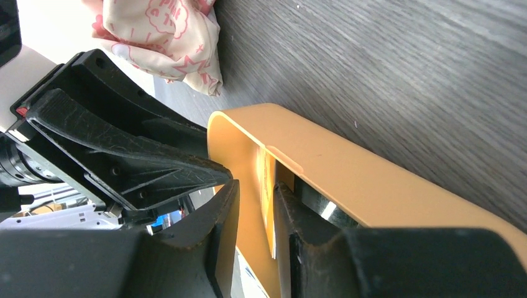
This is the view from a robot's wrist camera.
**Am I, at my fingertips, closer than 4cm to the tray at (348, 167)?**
No

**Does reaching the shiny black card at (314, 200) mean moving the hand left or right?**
Pretty sure it's right.

